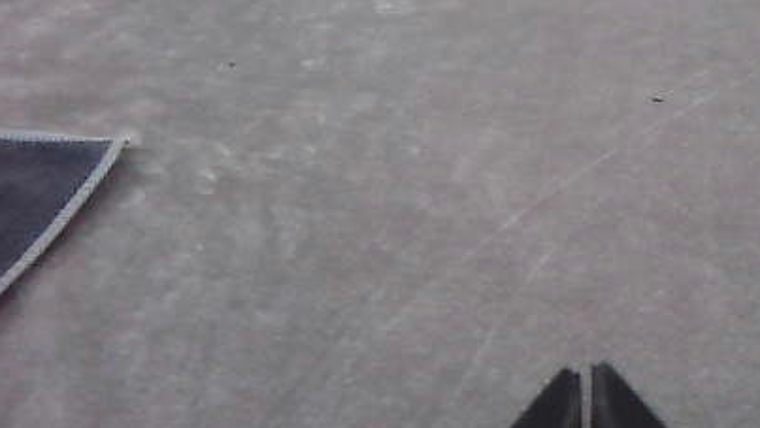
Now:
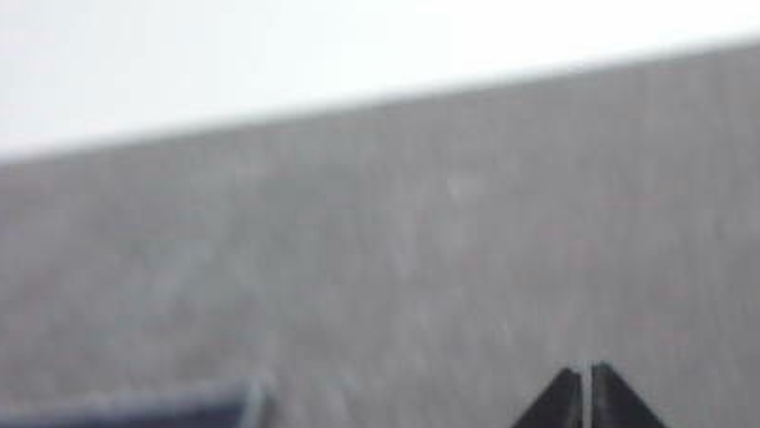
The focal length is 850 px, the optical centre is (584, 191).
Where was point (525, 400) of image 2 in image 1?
[421, 212]
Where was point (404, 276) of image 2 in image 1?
[309, 73]
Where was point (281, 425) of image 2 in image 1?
[137, 184]
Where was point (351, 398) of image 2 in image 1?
[224, 174]
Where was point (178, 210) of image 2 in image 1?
out of view
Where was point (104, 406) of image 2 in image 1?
out of view
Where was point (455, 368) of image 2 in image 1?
[349, 168]
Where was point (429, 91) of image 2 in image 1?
out of view
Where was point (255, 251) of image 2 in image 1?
[142, 16]
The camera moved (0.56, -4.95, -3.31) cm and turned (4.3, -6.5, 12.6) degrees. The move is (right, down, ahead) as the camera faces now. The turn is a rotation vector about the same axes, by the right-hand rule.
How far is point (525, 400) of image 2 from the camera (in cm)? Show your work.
Same point in image 1: (421, 212)
Lens distortion: small
With the camera's turn undone = (421, 212) rotated by (-4.3, 6.5, -12.6) degrees = (533, 299)
Parallax in y = 299 - 400 = -101 px
Pixels from centre = 299 - 191 = 108 px
Depth = (focal length × move down - pixels from centre × move ahead) / parallax = (850 × (-4.95) - 108 × (-3.31)) / (-101) = (-4207.5 - (-357.48)) / (-101) = -3850.02 / (-101) = 38.1 cm
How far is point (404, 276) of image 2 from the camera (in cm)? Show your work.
Same point in image 1: (309, 73)
Lens distortion: small
With the camera's turn undone = (309, 73) rotated by (-4.3, 6.5, -12.6) degrees = (401, 190)
Parallax in y = 190 - 276 = -86 px
Pixels from centre = 190 - 191 = -1 px
Depth = (focal length × move down - pixels from centre × move ahead) / parallax = (850 × (-4.95) - (-1) × (-3.31)) / (-86) = (-4207.5 - 3.31) / (-86) = -4210.81 / (-86) = 49.0 cm
